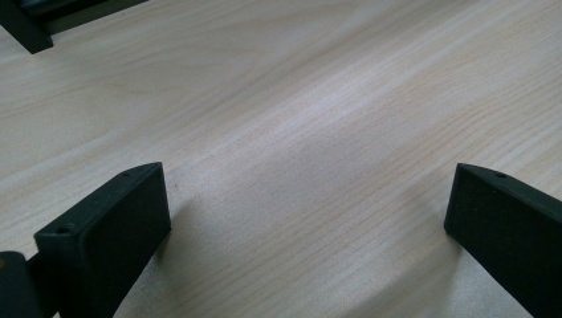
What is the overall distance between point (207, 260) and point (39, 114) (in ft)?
0.415

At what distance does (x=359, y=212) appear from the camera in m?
0.130

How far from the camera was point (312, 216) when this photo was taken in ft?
0.423

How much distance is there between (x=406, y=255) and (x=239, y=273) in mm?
70

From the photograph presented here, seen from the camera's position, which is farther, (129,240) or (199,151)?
(199,151)

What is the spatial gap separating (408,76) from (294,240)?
11.6cm

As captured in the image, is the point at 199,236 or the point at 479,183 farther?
the point at 199,236

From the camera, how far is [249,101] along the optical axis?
6.20 inches

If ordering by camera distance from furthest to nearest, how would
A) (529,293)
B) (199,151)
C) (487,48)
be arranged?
(487,48)
(199,151)
(529,293)

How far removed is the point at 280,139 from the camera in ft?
0.480

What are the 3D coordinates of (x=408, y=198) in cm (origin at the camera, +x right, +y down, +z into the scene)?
(5.9, 1.8, 13.3)

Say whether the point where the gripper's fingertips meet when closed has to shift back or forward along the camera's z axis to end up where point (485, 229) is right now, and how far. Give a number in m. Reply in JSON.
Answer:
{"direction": "back", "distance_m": 0.034}

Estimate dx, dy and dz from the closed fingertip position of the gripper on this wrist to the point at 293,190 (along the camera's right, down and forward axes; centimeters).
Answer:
(-0.4, 0.7, 2.1)

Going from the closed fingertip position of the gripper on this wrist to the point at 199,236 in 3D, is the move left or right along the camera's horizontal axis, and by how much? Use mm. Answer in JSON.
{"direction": "left", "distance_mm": 45}

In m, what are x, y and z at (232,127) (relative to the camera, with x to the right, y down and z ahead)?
(-0.025, -0.016, 0.150)

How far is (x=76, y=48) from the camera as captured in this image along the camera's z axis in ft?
0.589

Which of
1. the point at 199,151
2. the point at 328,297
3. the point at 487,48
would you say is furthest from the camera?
the point at 487,48

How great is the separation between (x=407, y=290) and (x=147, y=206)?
10.2 cm

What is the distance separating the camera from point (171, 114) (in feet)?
0.503

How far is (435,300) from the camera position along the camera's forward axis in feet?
0.370

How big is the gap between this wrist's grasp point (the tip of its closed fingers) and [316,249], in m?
0.033

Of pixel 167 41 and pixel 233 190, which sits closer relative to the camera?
pixel 233 190

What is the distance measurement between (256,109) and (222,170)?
39mm

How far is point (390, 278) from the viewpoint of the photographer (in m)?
0.117

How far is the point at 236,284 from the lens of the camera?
0.116 m

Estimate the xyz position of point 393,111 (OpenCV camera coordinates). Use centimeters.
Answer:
(6.0, -2.6, 15.5)

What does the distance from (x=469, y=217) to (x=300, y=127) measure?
0.087 m
